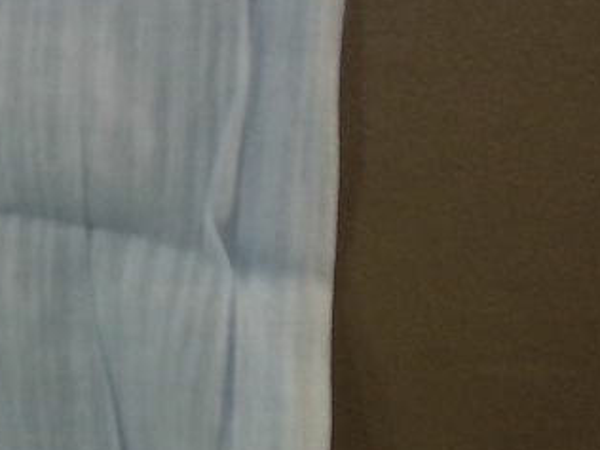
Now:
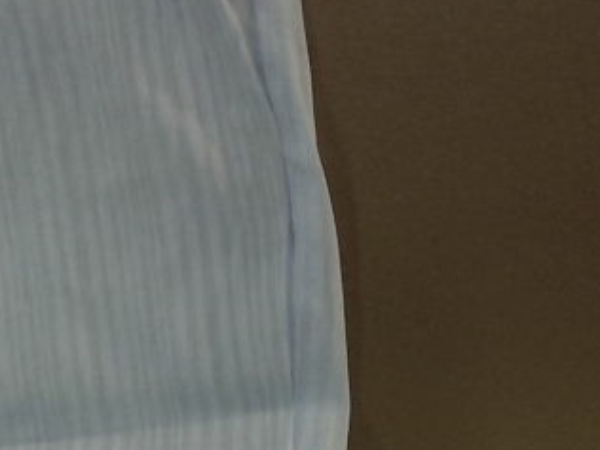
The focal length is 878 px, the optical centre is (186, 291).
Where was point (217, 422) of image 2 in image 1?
out of view
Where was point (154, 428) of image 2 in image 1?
out of view
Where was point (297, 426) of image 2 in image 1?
out of view
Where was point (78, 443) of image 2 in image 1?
out of view
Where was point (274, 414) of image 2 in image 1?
out of view
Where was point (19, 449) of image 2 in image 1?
out of view
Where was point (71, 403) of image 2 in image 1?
out of view
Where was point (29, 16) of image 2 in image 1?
out of view
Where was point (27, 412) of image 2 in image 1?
out of view
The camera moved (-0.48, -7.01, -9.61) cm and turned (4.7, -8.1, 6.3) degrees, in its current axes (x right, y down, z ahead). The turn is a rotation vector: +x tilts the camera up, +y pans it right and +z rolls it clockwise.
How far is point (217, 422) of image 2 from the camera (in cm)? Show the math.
Same point in image 1: out of view, so can't triangulate
Estimated depth ≈ 23.3 cm
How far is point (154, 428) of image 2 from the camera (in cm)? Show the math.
Same point in image 1: out of view, so can't triangulate
Estimated depth ≈ 23.7 cm
